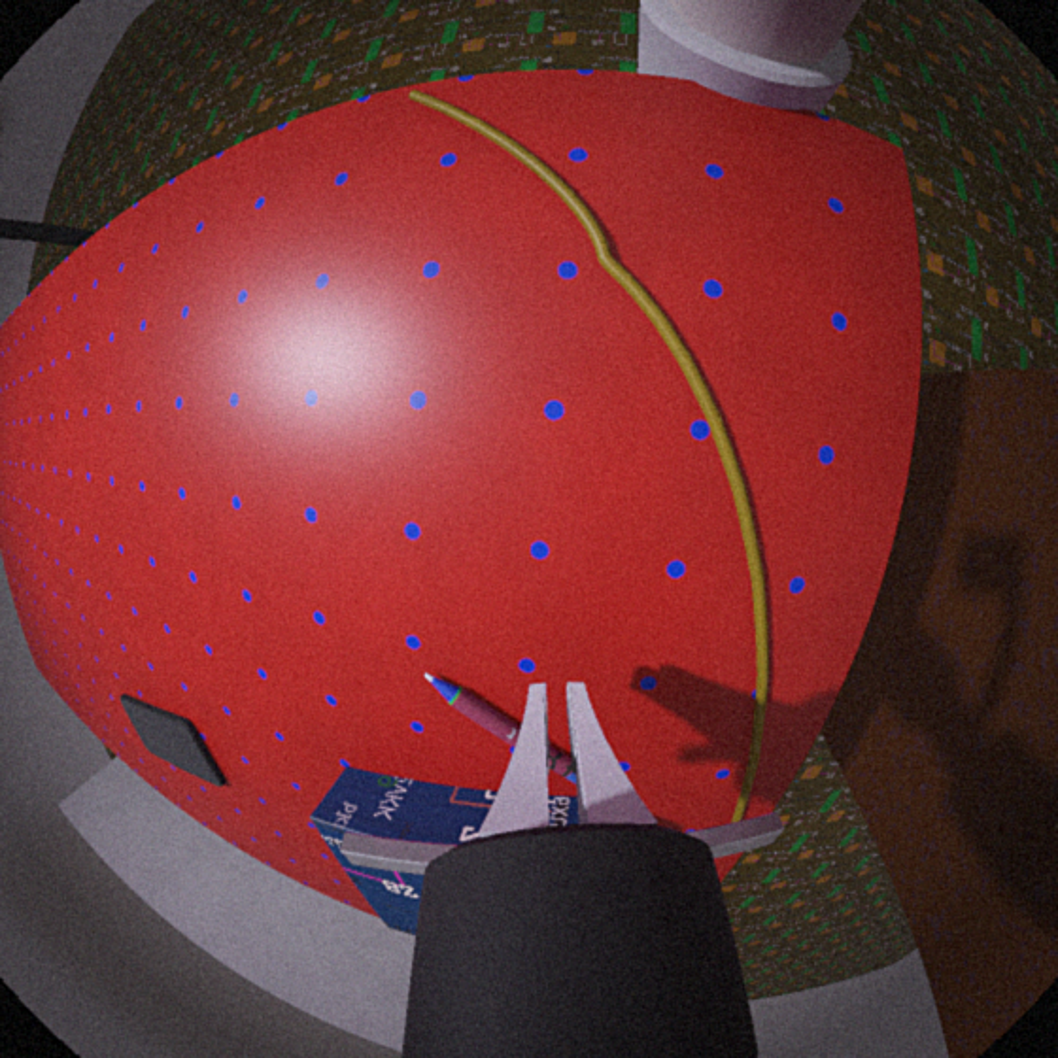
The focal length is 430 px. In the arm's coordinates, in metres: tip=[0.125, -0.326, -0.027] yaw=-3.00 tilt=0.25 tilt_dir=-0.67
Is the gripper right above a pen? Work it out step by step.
Pen: at (495, 722)
Where the gripper would land: (567, 640)
Gap right in the image ≈ -0.029 m
Gap up in the image ≈ -0.038 m
Image right, in the arm's axes = (cos(yaw), sin(yaw)) = (cos(-3.00), sin(-3.00)) = (-0.990, -0.141)
Image up, in the arm's axes = (-sin(yaw), cos(yaw)) = (0.141, -0.990)
Move = gap right * image right + gap up * image up = -0.029 * (-0.990, -0.141) + (-0.038) * (0.141, -0.990) = (0.023, 0.042) m
Goal = tip + move = (0.125, -0.326) + (0.023, 0.042) = (0.148, -0.284) m
Distance to move = sqrt(0.023^2 + 0.042^2) = 0.048 m
Lined up (within 0.02 m)? 0.048 >= 0.02, so no
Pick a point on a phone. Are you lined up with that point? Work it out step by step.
Phone: at (172, 739)
Where the gripper would land: (567, 640)
Gap right in the image ≈ -0.325 m
Gap up in the image ≈ -0.147 m
Image right, in the arm's axes = (cos(yaw), sin(yaw)) = (cos(-3.00), sin(-3.00)) = (-0.990, -0.141)
Image up, in the arm's axes = (-sin(yaw), cos(yaw)) = (0.141, -0.990)
Move = gap right * image right + gap up * image up = -0.325 * (-0.990, -0.141) + (-0.147) * (0.141, -0.990) = (0.301, 0.191) m
Goal = tip + move = (0.125, -0.326) + (0.301, 0.191) = (0.426, -0.135) m
Distance to move = sqrt(0.301^2 + 0.191^2) = 0.356 m
Lined up (within 0.02 m)? 0.356 >= 0.02, so no
